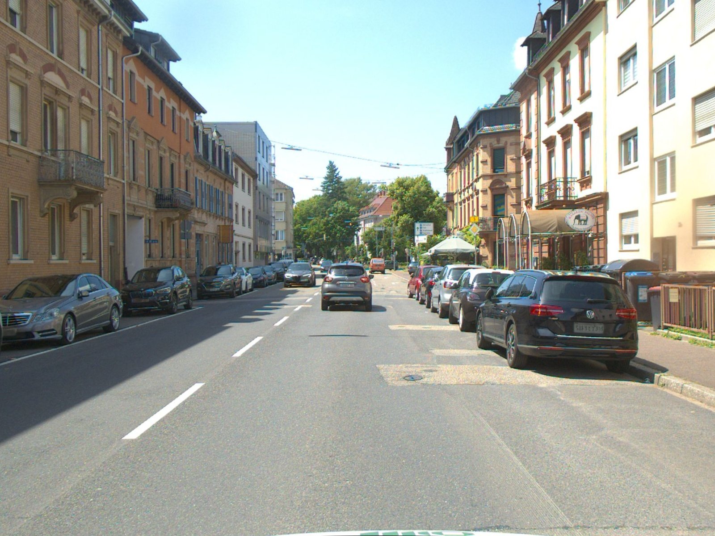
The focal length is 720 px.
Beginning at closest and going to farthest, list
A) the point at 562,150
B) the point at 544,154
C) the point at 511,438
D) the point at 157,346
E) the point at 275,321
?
1. the point at 511,438
2. the point at 157,346
3. the point at 275,321
4. the point at 562,150
5. the point at 544,154

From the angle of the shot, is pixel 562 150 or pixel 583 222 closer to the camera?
pixel 583 222

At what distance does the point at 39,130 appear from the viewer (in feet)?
76.4

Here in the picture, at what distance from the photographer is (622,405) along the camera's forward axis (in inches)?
318

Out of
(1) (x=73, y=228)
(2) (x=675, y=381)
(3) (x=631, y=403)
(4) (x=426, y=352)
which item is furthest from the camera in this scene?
(1) (x=73, y=228)

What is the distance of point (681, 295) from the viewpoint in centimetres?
1410

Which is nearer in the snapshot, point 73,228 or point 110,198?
point 73,228

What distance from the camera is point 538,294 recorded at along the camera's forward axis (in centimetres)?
1019

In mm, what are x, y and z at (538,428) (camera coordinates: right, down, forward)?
(1745, 1471, 6903)

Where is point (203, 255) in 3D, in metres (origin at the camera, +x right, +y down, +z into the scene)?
(-10.28, -0.78, 48.43)

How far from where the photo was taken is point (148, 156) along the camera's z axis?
3644 cm

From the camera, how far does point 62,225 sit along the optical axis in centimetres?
2521

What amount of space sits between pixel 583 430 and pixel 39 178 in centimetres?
2100

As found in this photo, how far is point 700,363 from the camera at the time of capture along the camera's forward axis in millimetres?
10518

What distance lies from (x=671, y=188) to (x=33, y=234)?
20.0 meters

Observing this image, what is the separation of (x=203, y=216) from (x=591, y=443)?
43.9m

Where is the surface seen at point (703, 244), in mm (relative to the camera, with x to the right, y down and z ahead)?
(9610, -608, 19795)

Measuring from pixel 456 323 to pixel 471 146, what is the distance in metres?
42.9

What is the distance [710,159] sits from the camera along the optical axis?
19135 millimetres

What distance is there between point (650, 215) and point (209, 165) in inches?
1276

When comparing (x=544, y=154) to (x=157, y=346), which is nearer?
(x=157, y=346)

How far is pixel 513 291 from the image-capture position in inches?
396

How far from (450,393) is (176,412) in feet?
10.5
